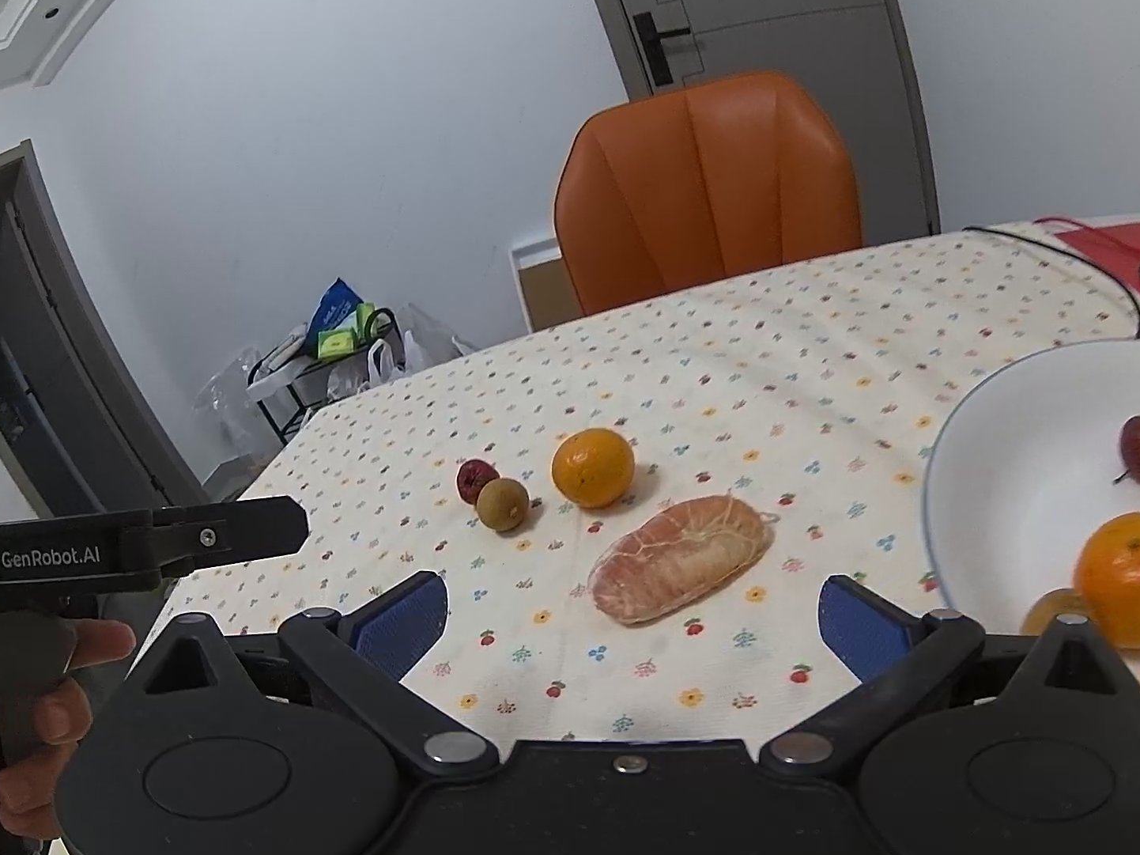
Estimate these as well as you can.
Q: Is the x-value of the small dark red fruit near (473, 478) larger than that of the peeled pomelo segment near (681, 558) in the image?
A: no
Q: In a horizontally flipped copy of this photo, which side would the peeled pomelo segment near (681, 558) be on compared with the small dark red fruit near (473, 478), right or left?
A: left
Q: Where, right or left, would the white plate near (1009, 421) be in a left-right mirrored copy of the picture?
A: left
